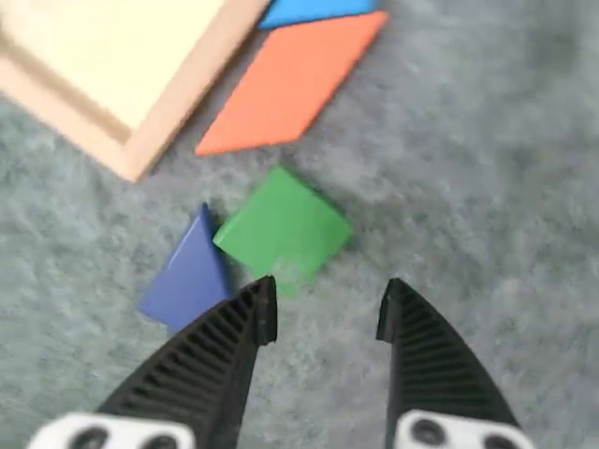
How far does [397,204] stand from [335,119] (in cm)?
3.9

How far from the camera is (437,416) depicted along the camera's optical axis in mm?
75

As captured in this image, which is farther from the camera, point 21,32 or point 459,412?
point 21,32

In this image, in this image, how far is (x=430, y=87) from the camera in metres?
0.144

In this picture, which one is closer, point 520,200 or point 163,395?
point 163,395

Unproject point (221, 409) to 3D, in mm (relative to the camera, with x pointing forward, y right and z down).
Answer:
(82, -17, 36)

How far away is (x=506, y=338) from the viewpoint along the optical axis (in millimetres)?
175

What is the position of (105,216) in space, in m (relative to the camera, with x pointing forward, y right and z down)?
(0.156, -0.075, -0.003)

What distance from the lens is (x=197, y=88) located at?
5.31 inches

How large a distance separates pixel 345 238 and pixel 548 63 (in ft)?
0.297

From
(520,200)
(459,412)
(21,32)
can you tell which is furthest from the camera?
(520,200)

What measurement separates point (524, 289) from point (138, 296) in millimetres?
153

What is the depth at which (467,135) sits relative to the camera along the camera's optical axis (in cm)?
14.9

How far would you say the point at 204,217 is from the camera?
0.149 meters

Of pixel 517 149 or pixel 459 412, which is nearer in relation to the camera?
pixel 459 412

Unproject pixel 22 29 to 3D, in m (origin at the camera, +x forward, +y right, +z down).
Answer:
(0.135, -0.092, -0.063)

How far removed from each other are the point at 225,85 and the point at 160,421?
0.349ft

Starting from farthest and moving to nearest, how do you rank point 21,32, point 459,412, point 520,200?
point 520,200
point 21,32
point 459,412

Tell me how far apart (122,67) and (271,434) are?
16.0cm

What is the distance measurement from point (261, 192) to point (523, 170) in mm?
95

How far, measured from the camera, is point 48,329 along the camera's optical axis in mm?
170

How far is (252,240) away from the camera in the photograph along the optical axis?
0.149m

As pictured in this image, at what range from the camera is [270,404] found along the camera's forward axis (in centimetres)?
18.4
